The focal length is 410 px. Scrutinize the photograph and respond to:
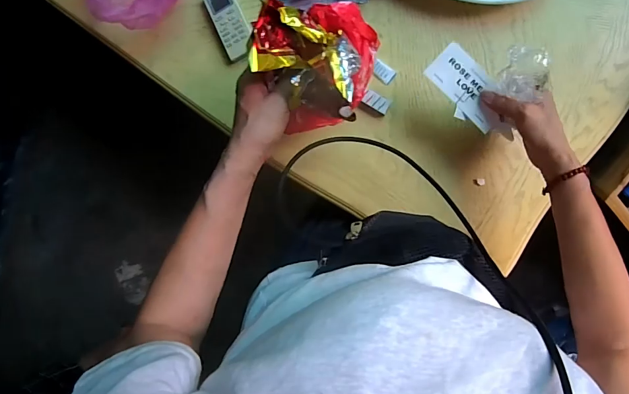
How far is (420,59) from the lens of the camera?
1.643 feet

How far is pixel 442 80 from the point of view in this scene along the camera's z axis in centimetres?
42.3

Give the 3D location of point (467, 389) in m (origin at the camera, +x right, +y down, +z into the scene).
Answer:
(0.087, 0.110, 0.202)

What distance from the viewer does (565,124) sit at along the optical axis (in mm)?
472

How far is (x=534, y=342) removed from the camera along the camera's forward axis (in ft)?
0.739

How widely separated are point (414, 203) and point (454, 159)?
80 millimetres

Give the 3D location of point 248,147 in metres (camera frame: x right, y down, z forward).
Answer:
(-0.062, -0.047, 0.375)

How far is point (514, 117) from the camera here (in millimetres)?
390

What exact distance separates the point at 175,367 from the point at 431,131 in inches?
16.67

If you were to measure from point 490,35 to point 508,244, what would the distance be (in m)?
0.286

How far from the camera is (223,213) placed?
1.248 feet

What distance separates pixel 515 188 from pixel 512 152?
49mm

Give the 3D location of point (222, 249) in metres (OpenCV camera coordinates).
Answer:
(-0.090, 0.051, 0.390)

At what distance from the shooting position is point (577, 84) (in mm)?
458

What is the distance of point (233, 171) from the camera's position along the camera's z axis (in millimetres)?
375

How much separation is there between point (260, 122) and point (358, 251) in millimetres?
154

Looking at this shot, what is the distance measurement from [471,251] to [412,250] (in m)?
0.059

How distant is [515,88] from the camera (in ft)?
1.250
